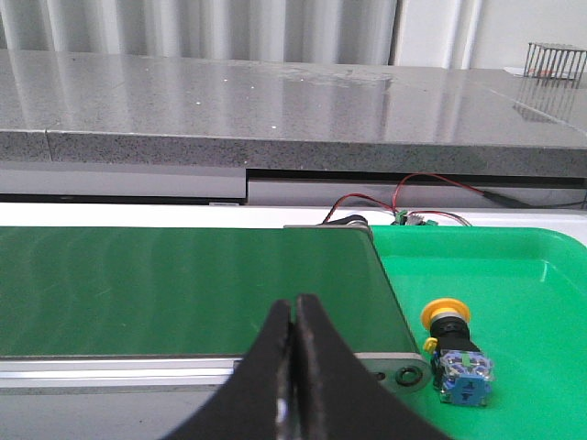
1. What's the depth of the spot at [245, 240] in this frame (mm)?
Seen from the camera, the spot at [245, 240] lies at a depth of 373 mm.
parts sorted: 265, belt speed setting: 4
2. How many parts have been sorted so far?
265 parts sorted
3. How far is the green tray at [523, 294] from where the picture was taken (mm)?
The distance between the lens and the green tray at [523, 294] is 432 mm.
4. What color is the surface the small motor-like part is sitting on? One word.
Green
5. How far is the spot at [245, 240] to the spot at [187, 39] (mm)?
A string stretched from the spot at [245, 240] to the spot at [187, 39] would measure 847 mm.
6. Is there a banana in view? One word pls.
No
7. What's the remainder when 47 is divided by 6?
The remainder is 5, since 6 times 7 is 42.
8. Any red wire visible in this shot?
Yes, there's a thin red wire toward the back right.
